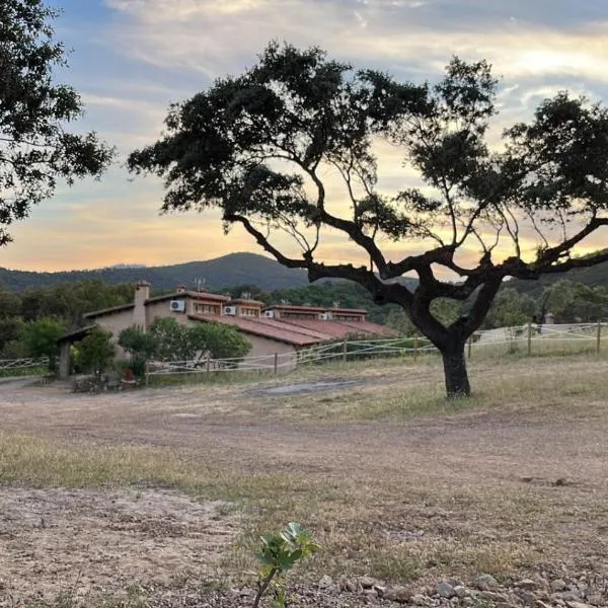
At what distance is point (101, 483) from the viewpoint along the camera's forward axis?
809 centimetres

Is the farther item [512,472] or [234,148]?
[234,148]

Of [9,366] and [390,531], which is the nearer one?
[390,531]

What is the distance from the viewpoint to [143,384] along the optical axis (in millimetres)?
33656

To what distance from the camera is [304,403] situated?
20781 mm

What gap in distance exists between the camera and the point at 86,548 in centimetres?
526

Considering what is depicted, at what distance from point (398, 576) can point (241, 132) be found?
1453 cm

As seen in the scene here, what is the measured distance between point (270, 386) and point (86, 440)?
13.1 meters

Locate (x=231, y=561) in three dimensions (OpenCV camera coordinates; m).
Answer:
(-0.50, 1.77, 4.95)

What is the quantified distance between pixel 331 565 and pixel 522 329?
3011 centimetres

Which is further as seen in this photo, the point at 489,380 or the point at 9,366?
the point at 9,366

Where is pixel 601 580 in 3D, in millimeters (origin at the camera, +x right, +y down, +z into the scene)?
(1938, 1800, 4699)

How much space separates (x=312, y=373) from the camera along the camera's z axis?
30.3 meters

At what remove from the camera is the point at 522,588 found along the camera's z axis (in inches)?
178

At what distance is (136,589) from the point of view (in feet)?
14.2

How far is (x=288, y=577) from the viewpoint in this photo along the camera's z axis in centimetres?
457

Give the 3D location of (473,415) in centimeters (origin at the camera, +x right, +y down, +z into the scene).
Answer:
(380, 250, 1612)

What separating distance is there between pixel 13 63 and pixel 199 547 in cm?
529

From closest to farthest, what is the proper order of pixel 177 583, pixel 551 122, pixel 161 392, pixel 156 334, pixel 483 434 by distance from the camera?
pixel 177 583 < pixel 483 434 < pixel 551 122 < pixel 161 392 < pixel 156 334

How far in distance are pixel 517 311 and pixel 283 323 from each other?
1723 cm

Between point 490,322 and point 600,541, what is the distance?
48.2 m

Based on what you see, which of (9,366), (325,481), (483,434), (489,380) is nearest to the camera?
(325,481)

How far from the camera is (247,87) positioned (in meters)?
16.8
